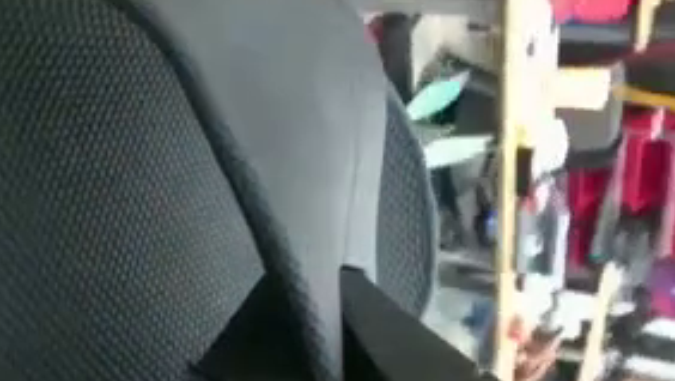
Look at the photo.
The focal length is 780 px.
camera to the surface at column 135, row 137 distance pls
[A] 0.19 m
[B] 0.12 m
B
Does the surface at column 585, row 269 lie farther from the camera than the surface at column 527, row 288?
[A] No
[B] Yes
B
How far away does the surface at column 257, row 159 sit from the point where this was shot?
[A] 0.04 m
[B] 0.08 m
B
How far does the surface at column 635, row 185 lie from the point of view of this shot?
[A] 2.01 m
[B] 4.23 m
B
Estimate depth: the surface at column 530, row 77.
[A] 2.28 m
[B] 4.25 m
A
What's the spatial distance between the surface at column 527, row 288 and the surface at column 135, row 137?
[A] 4.80 m
[B] 2.71 m
[C] 1.53 m
[D] 8.50 m
B
Let me know the depth of the surface at column 657, row 70.
[A] 6.19 m
[B] 4.02 m
B
